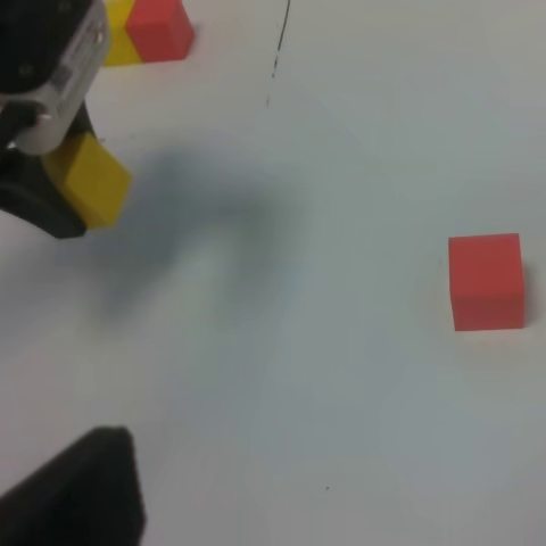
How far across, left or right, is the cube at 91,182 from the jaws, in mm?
Something like 133 mm left.

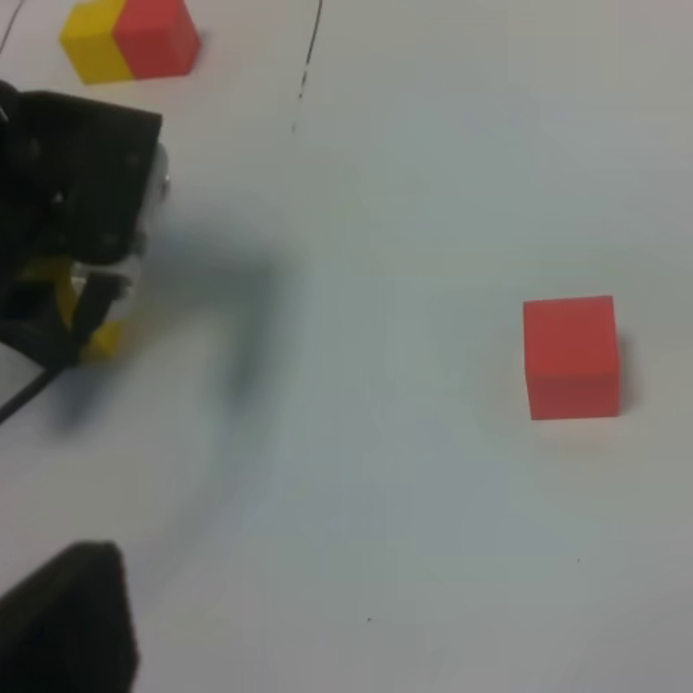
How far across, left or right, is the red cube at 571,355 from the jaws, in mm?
Something like 58 mm right.

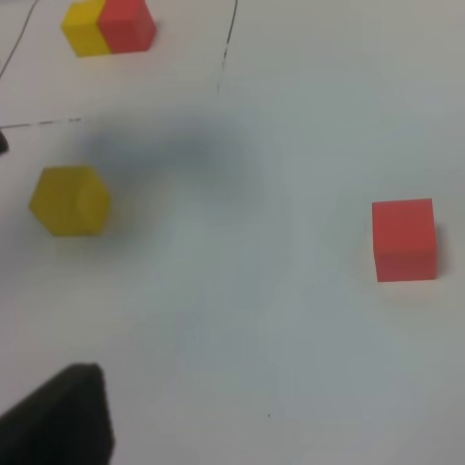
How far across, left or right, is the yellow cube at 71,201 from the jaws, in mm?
Something like 157 mm left.

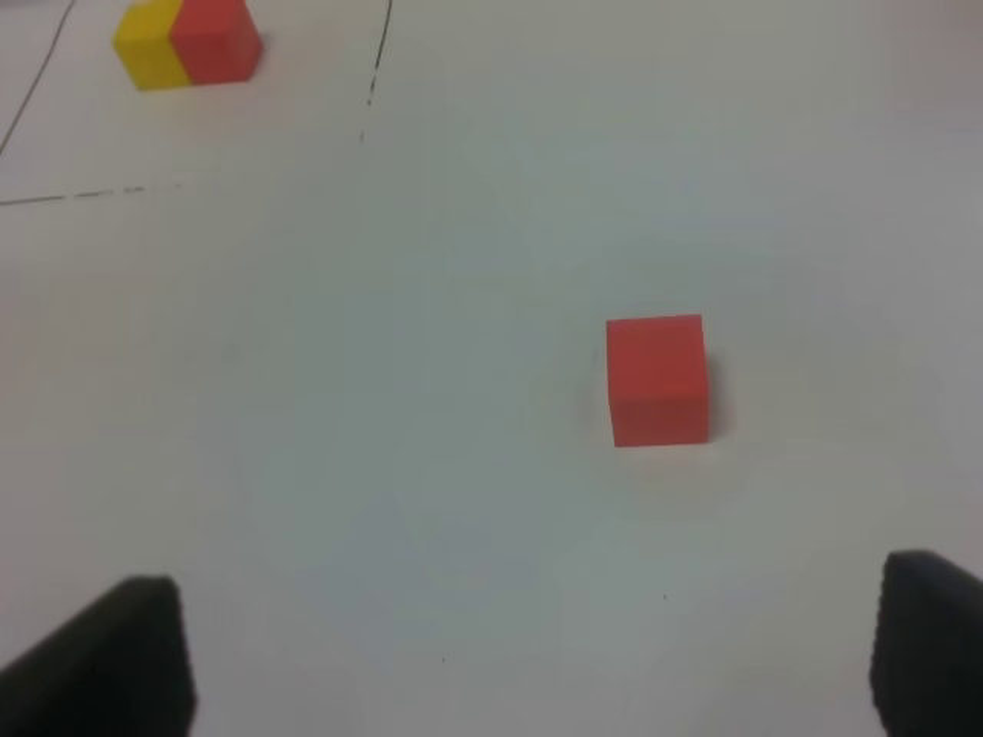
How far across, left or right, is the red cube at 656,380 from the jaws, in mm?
Something like 58 mm right.

